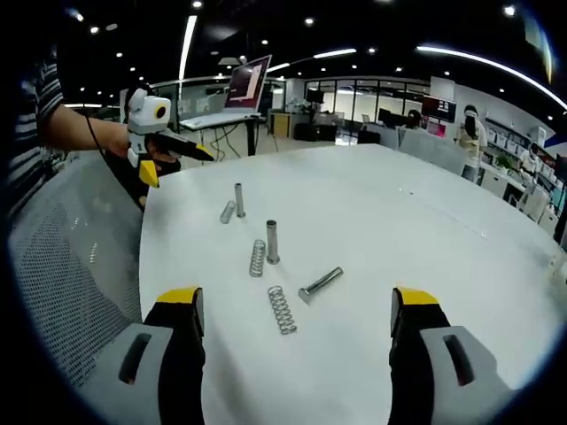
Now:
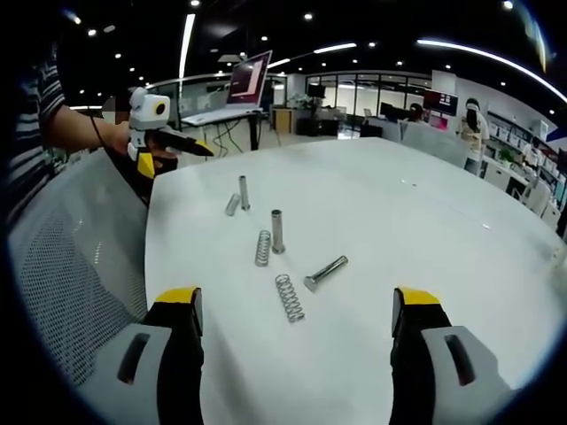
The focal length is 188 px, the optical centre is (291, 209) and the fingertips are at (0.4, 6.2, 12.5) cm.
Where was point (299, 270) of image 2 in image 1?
[294, 281]
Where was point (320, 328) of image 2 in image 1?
[313, 340]
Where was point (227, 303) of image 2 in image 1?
[221, 312]
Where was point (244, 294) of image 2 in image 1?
[237, 304]
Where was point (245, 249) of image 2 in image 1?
[240, 258]
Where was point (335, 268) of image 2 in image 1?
[330, 279]
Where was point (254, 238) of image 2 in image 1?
[249, 248]
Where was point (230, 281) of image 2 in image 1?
[225, 290]
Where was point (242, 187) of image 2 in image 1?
[237, 194]
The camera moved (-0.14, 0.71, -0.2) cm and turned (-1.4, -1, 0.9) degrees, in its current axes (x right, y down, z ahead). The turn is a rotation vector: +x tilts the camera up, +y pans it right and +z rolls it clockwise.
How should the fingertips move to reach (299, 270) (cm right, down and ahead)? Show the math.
In image 1: (294, 281)
Lens distortion: small
Without the rotation = (294, 281) rotated by (1.4, 1, -0.9) degrees = (298, 276)
Disparity in y = 276 − 270 = 6 px, too small to triangulate
Depth by eye ≈ 20.8 cm
Right of the camera ≈ 1.0 cm
Down from the camera ≈ 7.0 cm
From the fingertips = (right, down, depth) − fingertips = (1.0, 7.0, 20.8) − (0.4, 6.2, 12.5) = (0.6, 0.8, 8.3) cm
Between the fingers? no
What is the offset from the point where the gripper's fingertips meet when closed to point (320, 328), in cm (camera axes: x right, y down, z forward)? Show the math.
In image 1: (313, 340)
Lens distortion: too large to triangulate
Depth by eye ≈ 14.4 cm
Right of the camera ≈ 2.6 cm
Down from the camera ≈ 10.8 cm
From the fingertips = (right, down, depth) − fingertips = (2.6, 10.8, 14.4) − (0.4, 6.2, 12.5) = (2.2, 4.6, 1.9) cm
Between the fingers? no
